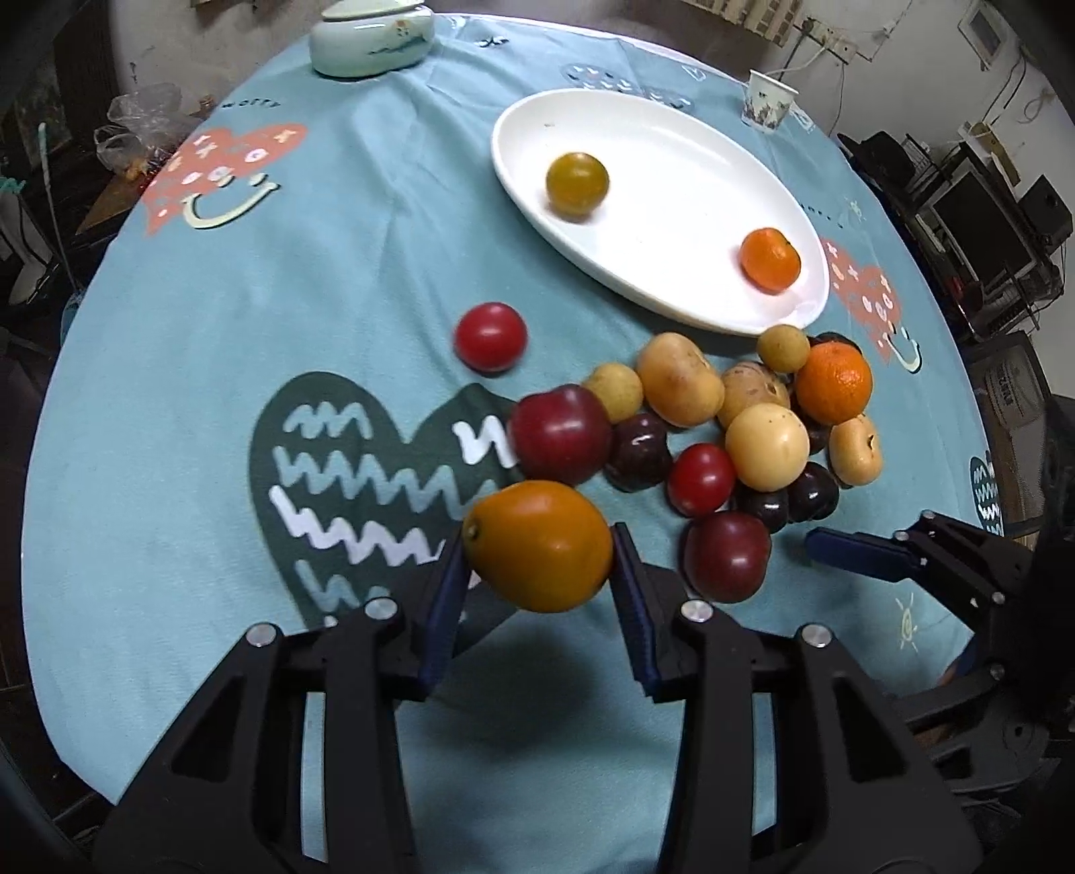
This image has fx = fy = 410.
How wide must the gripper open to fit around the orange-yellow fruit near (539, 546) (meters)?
about 0.039 m
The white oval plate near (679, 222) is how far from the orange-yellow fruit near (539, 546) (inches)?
about 9.8 in
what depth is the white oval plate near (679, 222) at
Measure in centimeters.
about 24.9 cm
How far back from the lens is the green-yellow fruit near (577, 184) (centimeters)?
about 20.0 cm
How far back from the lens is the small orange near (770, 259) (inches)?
about 8.6 in
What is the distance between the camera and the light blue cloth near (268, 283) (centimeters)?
about 17.4 cm
